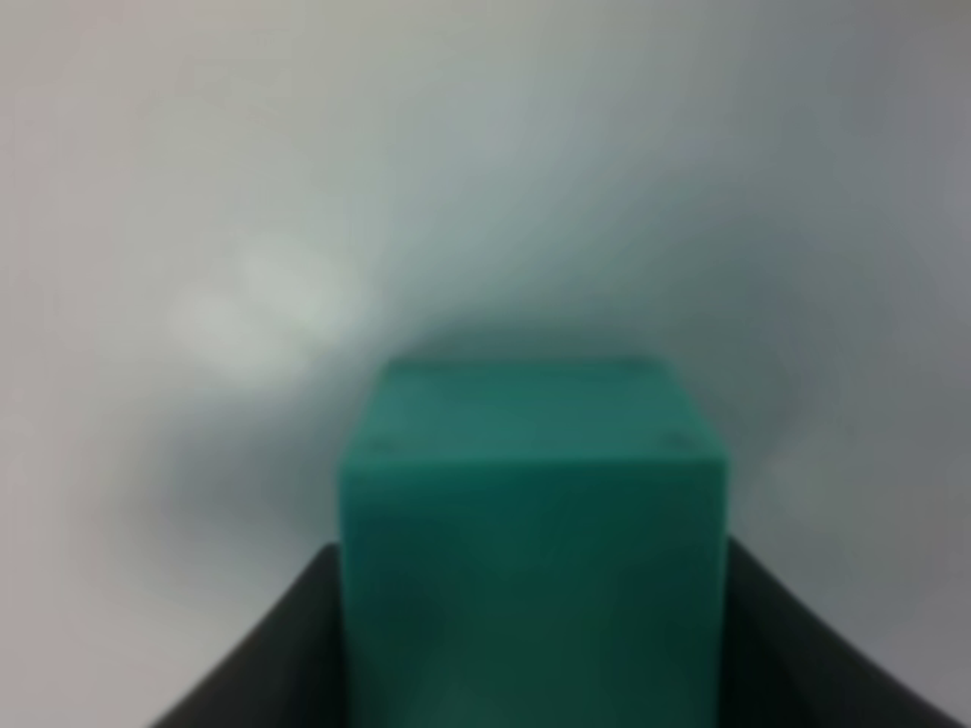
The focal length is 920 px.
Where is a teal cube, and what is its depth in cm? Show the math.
Location: (534, 504)
Opposite edges: (343, 544), (725, 544)
Span in the image = 725 − 343 = 382 px
Physical span ≈ 4.5 cm
Depth = focal length × physical span ÷ span in the image = 920 × 4.5 ÷ 382 = 10.8 cm
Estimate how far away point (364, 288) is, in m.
0.124
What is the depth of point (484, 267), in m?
0.122
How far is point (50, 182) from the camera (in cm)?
12.1
